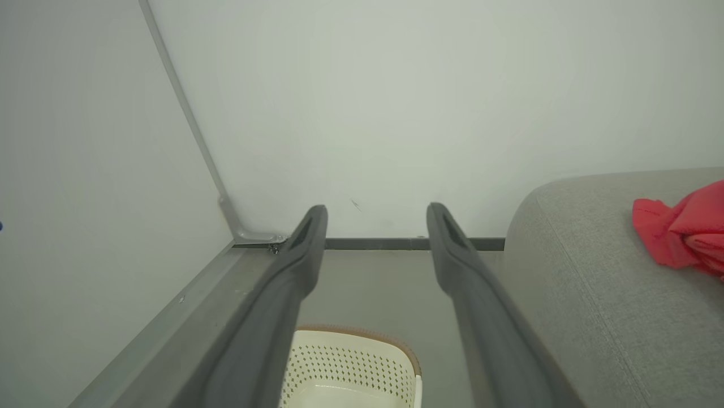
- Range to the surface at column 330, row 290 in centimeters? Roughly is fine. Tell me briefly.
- Roughly 86 cm from the viewpoint.
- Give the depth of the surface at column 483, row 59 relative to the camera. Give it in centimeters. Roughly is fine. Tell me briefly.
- I'd say 64 cm.
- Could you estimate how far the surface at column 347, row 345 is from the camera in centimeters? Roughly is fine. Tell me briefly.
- It's about 55 cm away.
